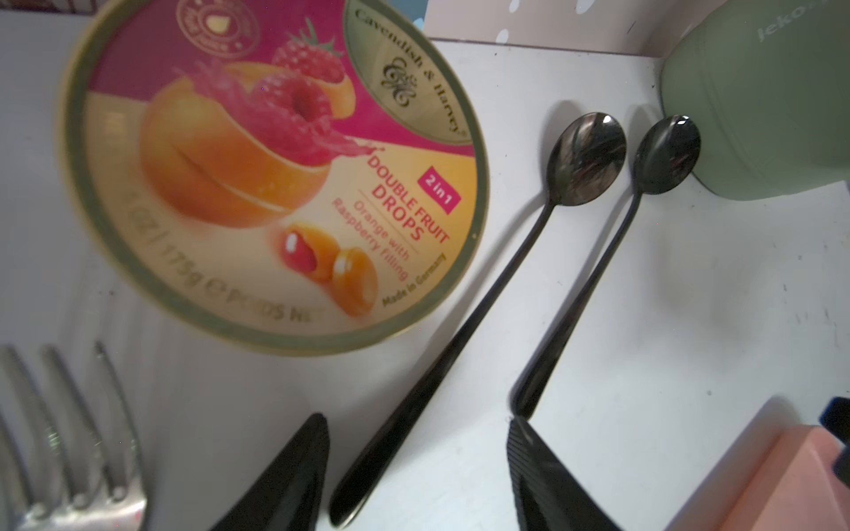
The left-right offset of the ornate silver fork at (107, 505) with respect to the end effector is 8.0 centimetres to the left.
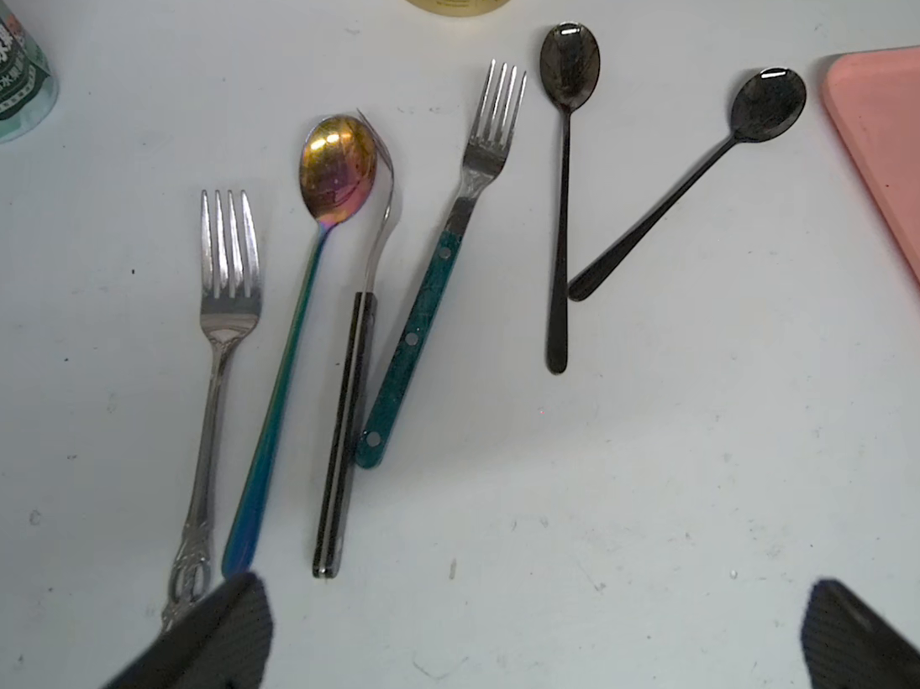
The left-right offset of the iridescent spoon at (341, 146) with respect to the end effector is 10.4 centimetres to the left.
